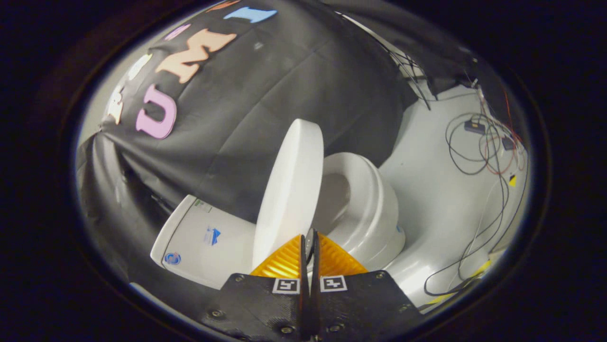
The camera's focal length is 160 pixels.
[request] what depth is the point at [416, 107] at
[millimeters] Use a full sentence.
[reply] From the viewpoint of this photo, the point at [416, 107] is 692 mm away.
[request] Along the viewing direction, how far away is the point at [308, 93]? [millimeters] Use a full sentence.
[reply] Seen from the camera, the point at [308, 93] lies at a depth of 542 mm.
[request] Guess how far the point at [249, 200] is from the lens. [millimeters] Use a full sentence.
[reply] The point at [249, 200] is at a depth of 785 mm.
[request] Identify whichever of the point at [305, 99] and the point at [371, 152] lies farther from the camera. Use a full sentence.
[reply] Between the point at [371, 152] and the point at [305, 99], the one that lies farther from the camera is the point at [371, 152].
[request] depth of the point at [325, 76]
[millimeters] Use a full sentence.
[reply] In this image, the depth of the point at [325, 76] is roughly 506 mm.
